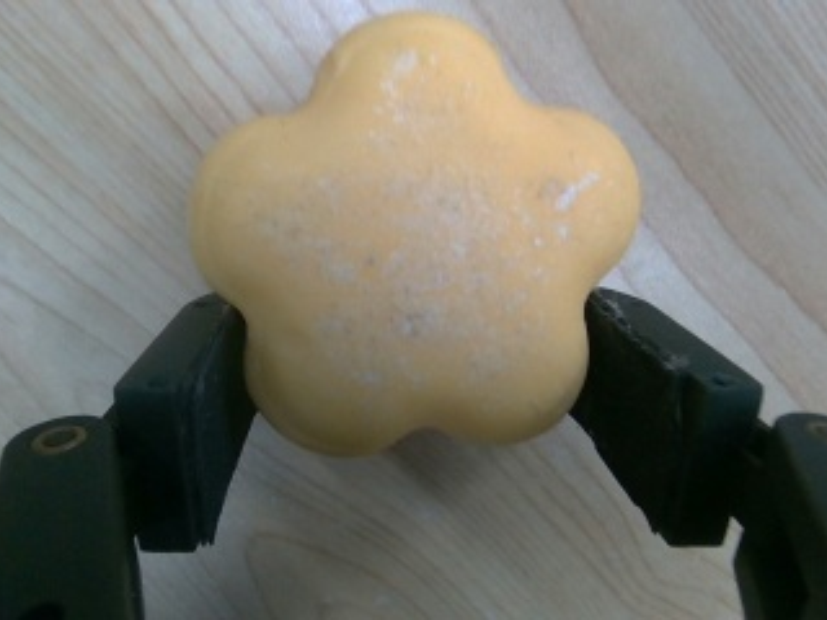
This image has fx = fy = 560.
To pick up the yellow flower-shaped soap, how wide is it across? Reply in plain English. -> About 0.056 m, judging by the image.
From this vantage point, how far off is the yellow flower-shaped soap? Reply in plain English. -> The yellow flower-shaped soap sits about 0.069 m away.
